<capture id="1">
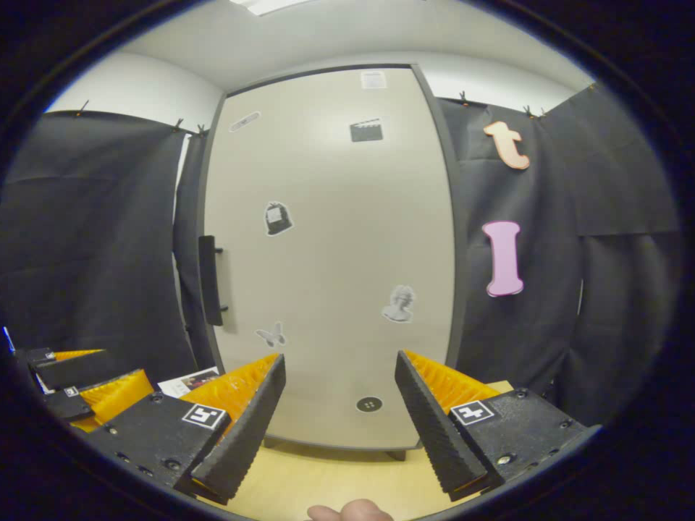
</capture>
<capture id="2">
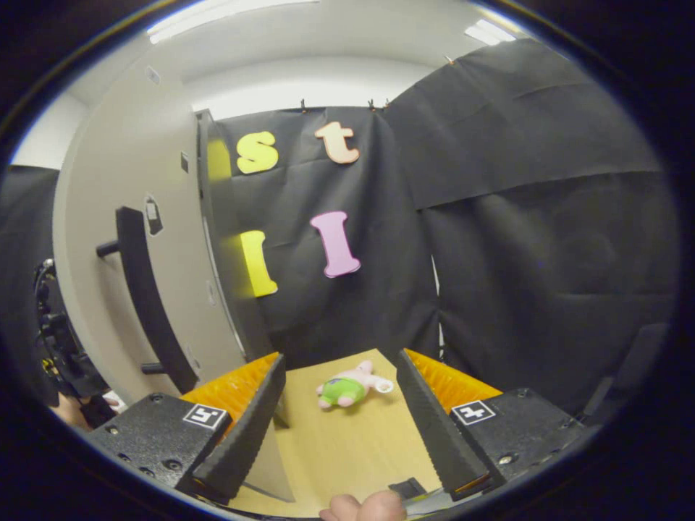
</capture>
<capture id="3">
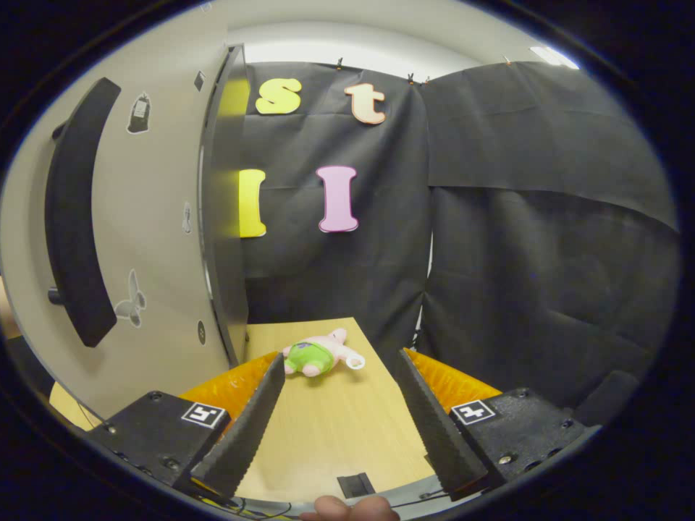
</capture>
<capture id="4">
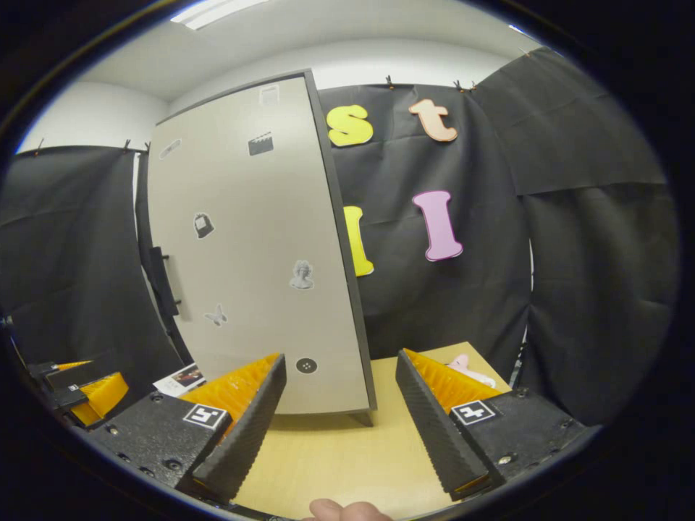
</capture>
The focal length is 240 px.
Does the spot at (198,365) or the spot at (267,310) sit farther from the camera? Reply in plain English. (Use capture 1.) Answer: From the camera's viewpoint, the farther of the spot at (198,365) and the spot at (267,310) is the spot at (198,365).
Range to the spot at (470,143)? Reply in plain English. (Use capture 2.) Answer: The spot at (470,143) sits 0.756 m from the camera.
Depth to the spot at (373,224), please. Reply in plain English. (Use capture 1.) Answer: The distance between the lens and the spot at (373,224) is 0.290 m.
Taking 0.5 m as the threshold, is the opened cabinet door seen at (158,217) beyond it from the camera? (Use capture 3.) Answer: no
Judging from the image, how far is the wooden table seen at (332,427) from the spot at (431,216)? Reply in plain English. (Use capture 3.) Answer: Measured in 3D, the distance from the wooden table seen at (332,427) to the spot at (431,216) is 1.060 m.
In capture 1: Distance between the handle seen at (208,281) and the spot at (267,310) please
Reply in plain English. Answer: As the crow flies, the handle seen at (208,281) to the spot at (267,310) is 0.099 m.
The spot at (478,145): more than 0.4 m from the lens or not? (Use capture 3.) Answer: yes
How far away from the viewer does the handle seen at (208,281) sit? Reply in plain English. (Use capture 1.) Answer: The handle seen at (208,281) sits 0.291 m from the camera.
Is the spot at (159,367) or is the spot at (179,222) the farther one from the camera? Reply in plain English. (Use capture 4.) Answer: Between the spot at (159,367) and the spot at (179,222), the object deeper in the scene is the spot at (159,367).
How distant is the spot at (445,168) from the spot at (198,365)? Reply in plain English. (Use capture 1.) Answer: The vector from the spot at (198,365) to the spot at (445,168) has a length of 1.324 m.
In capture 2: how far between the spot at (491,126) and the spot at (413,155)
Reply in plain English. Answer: Measured in 3D, the distance from the spot at (491,126) to the spot at (413,155) is 0.486 m.
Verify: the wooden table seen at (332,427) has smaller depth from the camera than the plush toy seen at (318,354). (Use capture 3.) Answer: yes
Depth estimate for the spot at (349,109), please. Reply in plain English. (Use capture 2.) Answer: The range from the camera to the spot at (349,109) is 1.144 m.
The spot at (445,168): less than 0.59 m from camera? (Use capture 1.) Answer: yes
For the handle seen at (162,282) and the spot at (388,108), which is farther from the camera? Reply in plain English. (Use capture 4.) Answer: Of the handle seen at (162,282) and the spot at (388,108), the more distant from the viewpoint is the spot at (388,108).
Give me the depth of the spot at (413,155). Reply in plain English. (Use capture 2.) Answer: Seen from the camera, the spot at (413,155) lies at a depth of 1.055 m.
